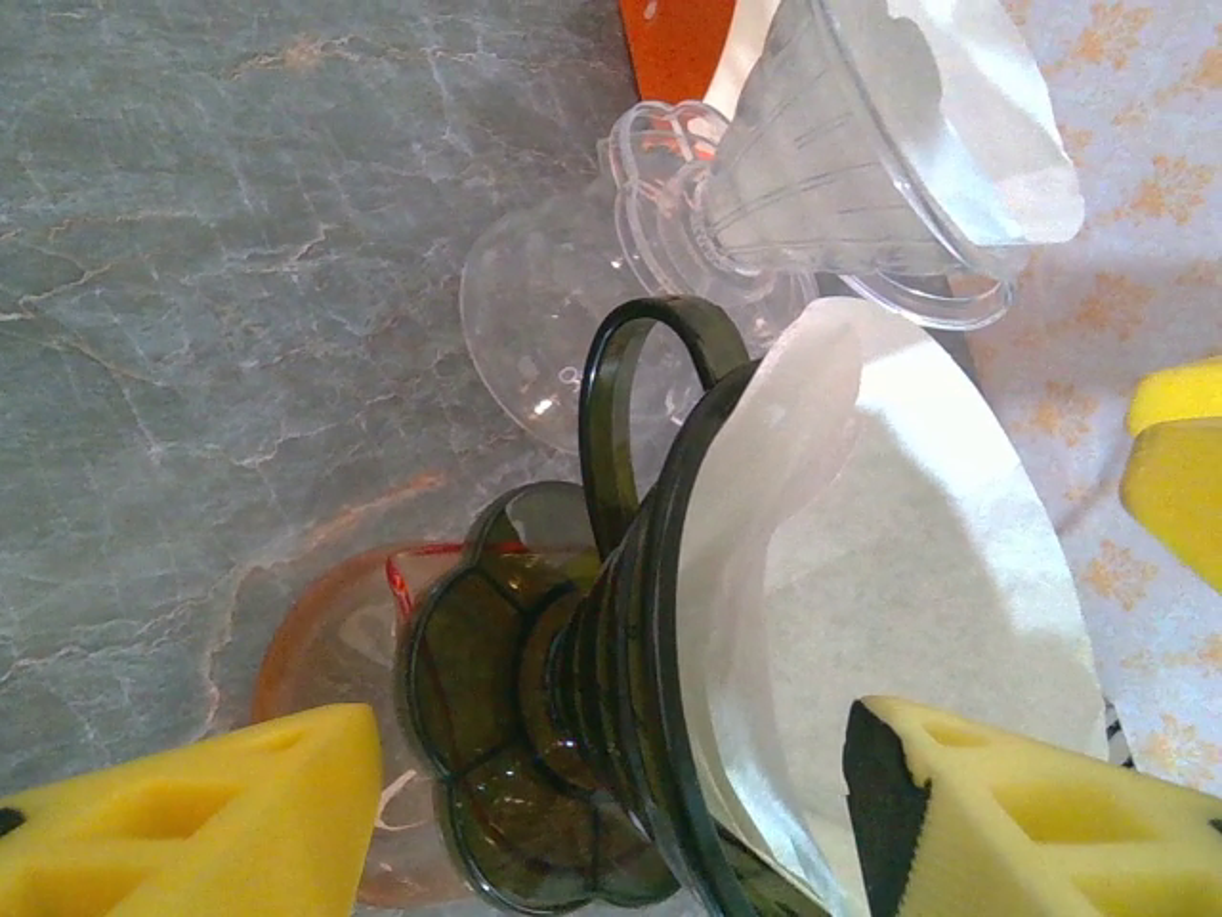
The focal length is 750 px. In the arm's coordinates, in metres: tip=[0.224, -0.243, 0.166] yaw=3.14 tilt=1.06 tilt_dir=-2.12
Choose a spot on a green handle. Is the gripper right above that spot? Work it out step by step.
Green handle: pixel (715, 344)
Spot straight below the gripper: (611, 738)
Error right in the image ≈ 0.023 m
Error up in the image ≈ 0.064 m
Image right, in the arm's axes = (cos(yaw), sin(yaw)) = (cos(3.14), sin(3.14)) = (-1.000, 0.002)
Image up, in the arm's axes = (-sin(yaw), cos(yaw)) = (-0.002, -1.000)
Move = error right * image right + error up * image up = 0.023 * (-1.000, 0.002) + 0.064 * (-0.002, -1.000) = (-0.023, -0.064) m
Target = tip + move = (0.224, -0.243) + (-0.023, -0.064) = (0.201, -0.307) m
Length of the move = sqrt((-0.023)^2 + (-0.064)^2) = 0.068 m
Lined up (within 0.02 m)? 0.068 >= 0.02, so no
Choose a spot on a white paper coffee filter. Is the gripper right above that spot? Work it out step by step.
White paper coffee filter: pixel (905, 574)
Spot straight below the gripper: (611, 738)
Error right in the image ≈ 0.062 m
Error up in the image ≈ 0.028 m
Image right, in the arm's axes = (cos(yaw), sin(yaw)) = (cos(3.14), sin(3.14)) = (-1.000, 0.002)
Image up, in the arm's axes = (-sin(yaw), cos(yaw)) = (-0.002, -1.000)
Move = error right * image right + error up * image up = 0.062 * (-1.000, 0.002) + 0.028 * (-0.002, -1.000) = (-0.062, -0.028) m
Target = tip + move = (0.224, -0.243) + (-0.062, -0.028) = (0.162, -0.271) m
Length of the move = sqrt((-0.062)^2 + (-0.028)^2) = 0.068 m
Lined up (within 0.02 m)? 0.068 >= 0.02, so no
